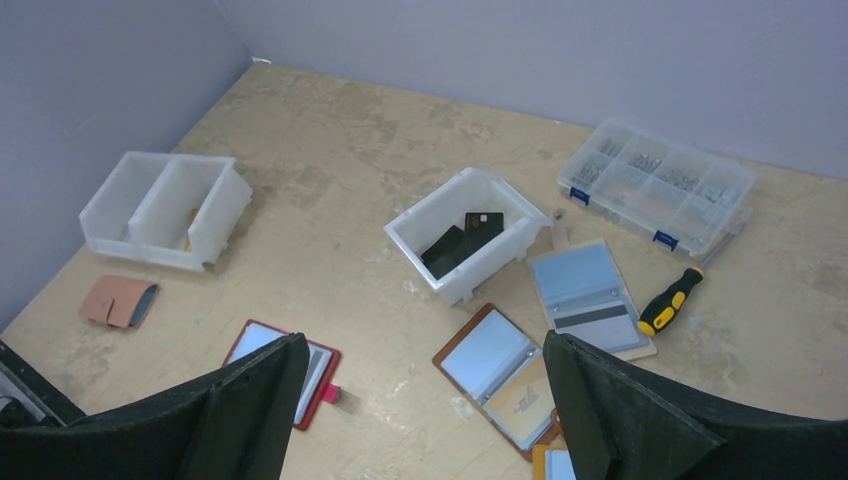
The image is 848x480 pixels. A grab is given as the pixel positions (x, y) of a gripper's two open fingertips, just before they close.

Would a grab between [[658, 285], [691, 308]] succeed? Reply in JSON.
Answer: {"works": true}

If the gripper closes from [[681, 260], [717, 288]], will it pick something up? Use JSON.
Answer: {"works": false, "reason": "slips"}

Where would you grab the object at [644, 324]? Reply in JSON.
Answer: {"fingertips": [[652, 287], [690, 315]]}

